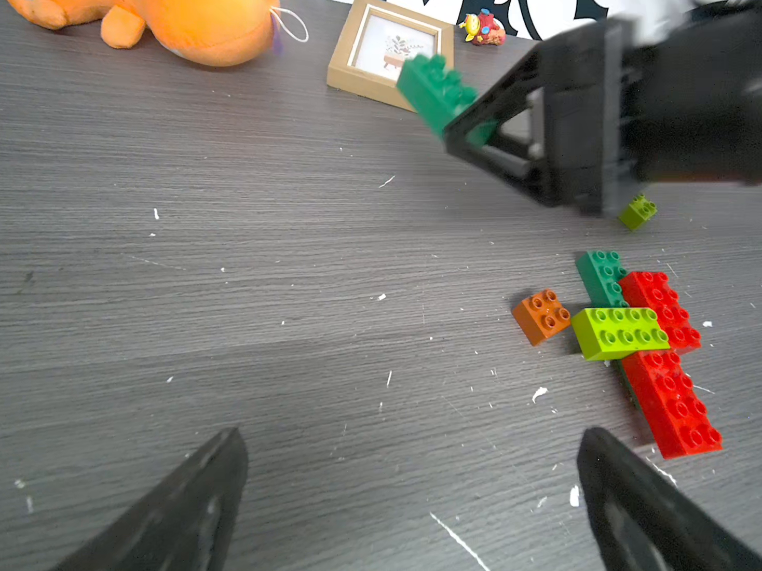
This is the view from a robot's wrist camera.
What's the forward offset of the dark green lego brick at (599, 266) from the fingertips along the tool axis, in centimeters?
21.8 cm

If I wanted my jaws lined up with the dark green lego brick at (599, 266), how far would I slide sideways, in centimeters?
17.8 cm to the right

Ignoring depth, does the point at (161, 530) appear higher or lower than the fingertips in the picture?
lower

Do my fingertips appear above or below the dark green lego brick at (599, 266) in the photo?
below

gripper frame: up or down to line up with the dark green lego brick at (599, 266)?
down

